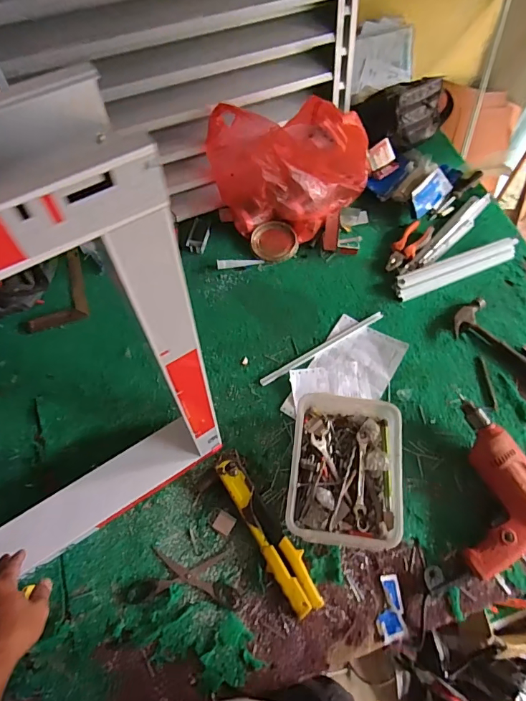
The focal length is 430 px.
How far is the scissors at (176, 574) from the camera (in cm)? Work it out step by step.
Edges: (127, 590), (239, 595)
True span parallel to the image plane ≈ 16.4 cm
Apparent span = sqrt((239 - 127)^2 + (595 - 590)^2) = 112 px
Depth = focal length * true span / apparent span = 430 * 16.4 / 112 = 63.0 cm
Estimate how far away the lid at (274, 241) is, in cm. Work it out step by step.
Edges: (250, 242), (298, 242)
True span parallel to the image plane ≈ 10.3 cm
Apparent span = 298 - 250 = 48 px
Depth = focal length * true span / apparent span = 430 * 10.3 / 48 = 92.3 cm
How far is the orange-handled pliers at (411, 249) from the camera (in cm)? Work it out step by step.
Edges: (430, 226), (390, 271)
True span parallel to the image plane ≈ 12.7 cm
Apparent span = sqrt((430 - 390)^2 + (271 - 226)^2) = 60 px
Depth = focal length * true span / apparent span = 430 * 12.7 / 60 = 91.0 cm
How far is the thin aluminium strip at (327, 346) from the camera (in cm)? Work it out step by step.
Edges: (259, 384), (381, 313)
True span parallel to the image plane ≈ 26.4 cm
Apparent span = sqrt((381 - 259)^2 + (384 - 313)^2) = 141 px
Depth = focal length * true span / apparent span = 430 * 26.4 / 141 = 80.5 cm
